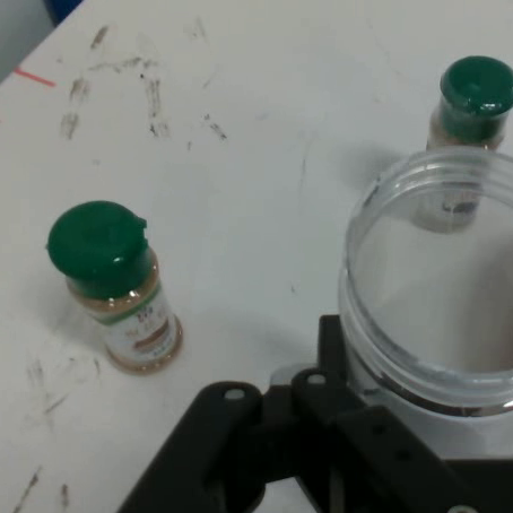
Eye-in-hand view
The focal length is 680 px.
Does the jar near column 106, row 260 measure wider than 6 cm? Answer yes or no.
no

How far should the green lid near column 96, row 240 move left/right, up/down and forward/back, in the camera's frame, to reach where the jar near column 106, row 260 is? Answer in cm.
0.5 cm right, 0.8 cm down, 0.3 cm back

